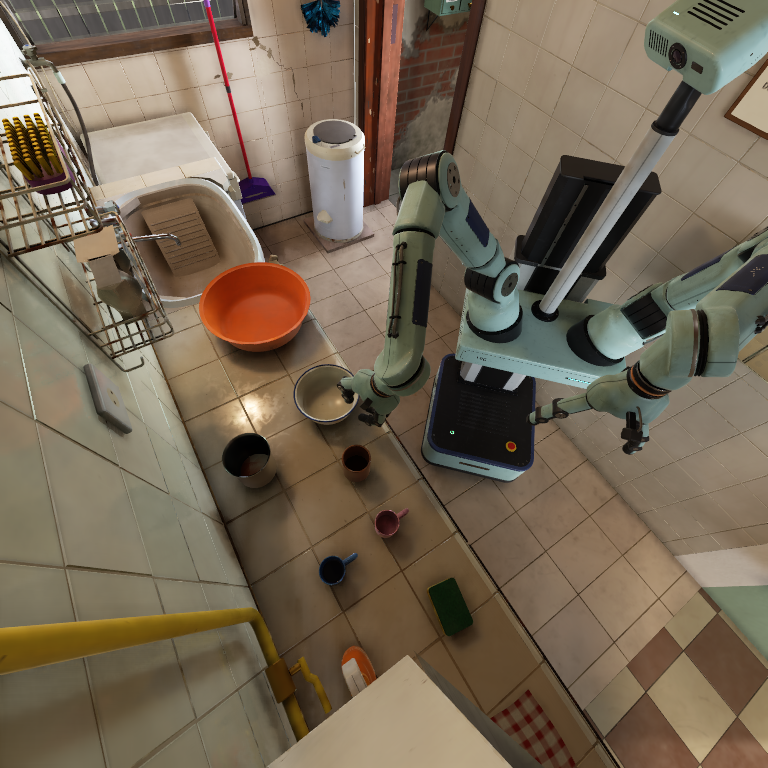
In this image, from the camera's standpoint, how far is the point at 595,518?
5.944 feet

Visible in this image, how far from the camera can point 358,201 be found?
2429 millimetres

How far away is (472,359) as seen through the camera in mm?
1183

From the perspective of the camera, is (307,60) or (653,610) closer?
(653,610)

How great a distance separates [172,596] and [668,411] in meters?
1.70

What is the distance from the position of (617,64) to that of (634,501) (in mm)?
1750

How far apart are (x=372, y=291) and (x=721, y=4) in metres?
1.96

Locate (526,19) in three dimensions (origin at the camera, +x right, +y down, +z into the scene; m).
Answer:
(0.485, -1.240, 1.274)

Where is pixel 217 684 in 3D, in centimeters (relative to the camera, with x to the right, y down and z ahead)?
(-20.1, 36.4, 45.3)

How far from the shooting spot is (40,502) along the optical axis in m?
0.31

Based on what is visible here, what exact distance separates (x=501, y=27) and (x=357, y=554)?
71.56 inches

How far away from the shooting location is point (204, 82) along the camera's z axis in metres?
1.89

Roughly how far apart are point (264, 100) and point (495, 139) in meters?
1.36

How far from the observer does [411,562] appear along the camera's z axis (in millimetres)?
861

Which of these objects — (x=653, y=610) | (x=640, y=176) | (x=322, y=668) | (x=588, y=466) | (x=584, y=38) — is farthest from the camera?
(x=588, y=466)

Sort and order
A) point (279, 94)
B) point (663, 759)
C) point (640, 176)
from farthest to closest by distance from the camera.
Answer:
1. point (279, 94)
2. point (663, 759)
3. point (640, 176)

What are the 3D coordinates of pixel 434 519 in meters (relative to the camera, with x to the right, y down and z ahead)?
(0.123, 0.330, 0.911)

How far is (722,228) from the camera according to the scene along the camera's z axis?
3.510 ft

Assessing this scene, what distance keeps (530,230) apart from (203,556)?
3.877ft

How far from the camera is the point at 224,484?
92.0cm

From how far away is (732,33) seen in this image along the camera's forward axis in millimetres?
567

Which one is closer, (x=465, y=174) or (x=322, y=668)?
(x=322, y=668)

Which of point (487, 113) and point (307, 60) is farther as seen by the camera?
point (307, 60)
